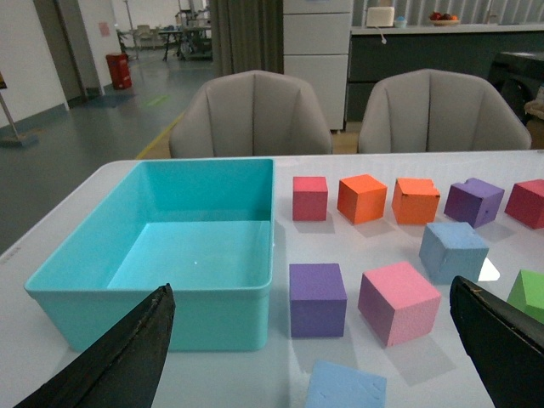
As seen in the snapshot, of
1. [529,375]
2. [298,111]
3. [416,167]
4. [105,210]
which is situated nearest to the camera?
[529,375]

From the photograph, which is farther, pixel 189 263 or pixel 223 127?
pixel 223 127

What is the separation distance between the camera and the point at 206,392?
1.085 feet

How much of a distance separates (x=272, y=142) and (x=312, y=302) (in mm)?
779

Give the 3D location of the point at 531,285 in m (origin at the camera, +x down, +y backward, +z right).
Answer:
(0.082, -0.359, 0.278)

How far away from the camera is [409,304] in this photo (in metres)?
0.338

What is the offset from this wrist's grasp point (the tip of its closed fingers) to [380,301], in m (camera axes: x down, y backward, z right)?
(0.076, -0.255, 0.105)

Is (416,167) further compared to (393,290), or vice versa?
(416,167)

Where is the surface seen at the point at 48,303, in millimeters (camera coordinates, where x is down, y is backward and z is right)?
(90, -319, -213)

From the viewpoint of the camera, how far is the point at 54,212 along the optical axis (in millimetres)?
645

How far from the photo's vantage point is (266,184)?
597 millimetres

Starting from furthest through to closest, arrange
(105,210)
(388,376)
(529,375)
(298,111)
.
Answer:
(298,111) → (105,210) → (388,376) → (529,375)

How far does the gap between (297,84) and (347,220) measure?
0.601m

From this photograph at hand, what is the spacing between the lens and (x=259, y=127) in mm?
1074

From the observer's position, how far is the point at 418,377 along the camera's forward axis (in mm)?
340

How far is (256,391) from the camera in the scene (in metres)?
0.331

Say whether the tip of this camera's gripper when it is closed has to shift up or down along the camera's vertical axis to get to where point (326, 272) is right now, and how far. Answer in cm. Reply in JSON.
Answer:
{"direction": "down", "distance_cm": 5.0}

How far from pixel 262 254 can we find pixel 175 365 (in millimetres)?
207

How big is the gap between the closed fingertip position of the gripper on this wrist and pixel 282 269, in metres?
0.393

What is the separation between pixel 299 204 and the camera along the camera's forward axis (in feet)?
1.904

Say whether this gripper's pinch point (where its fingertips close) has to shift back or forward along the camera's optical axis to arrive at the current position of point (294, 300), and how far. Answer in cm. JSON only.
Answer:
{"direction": "forward", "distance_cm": 24.5}

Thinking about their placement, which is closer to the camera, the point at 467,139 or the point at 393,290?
the point at 393,290

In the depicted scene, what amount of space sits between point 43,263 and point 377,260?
42.1 centimetres

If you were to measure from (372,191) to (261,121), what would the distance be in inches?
23.57

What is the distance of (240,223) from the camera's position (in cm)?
59.2

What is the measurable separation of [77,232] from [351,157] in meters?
0.648

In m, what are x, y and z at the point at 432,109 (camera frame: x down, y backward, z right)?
(-0.316, -1.070, 0.509)
